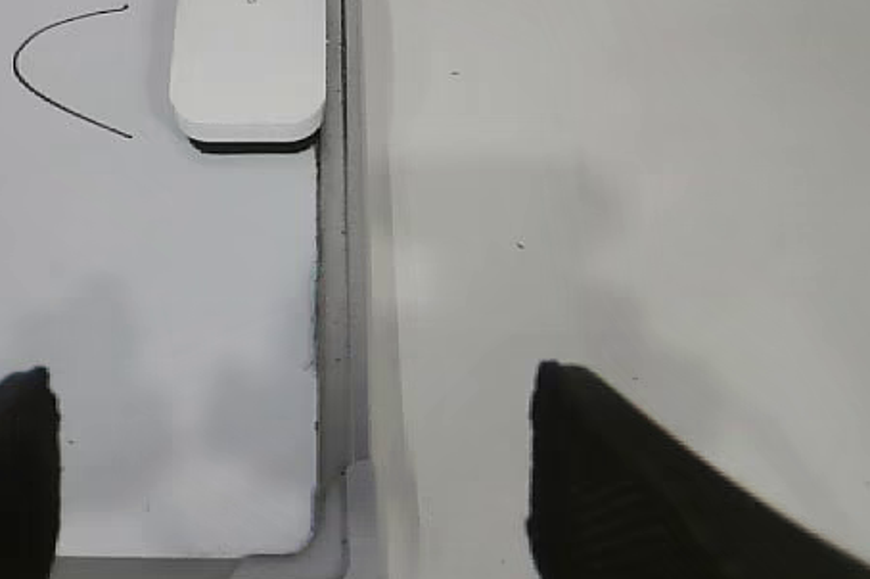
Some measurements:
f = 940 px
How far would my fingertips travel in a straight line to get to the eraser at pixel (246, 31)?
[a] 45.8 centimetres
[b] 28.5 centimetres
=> [b] 28.5 centimetres
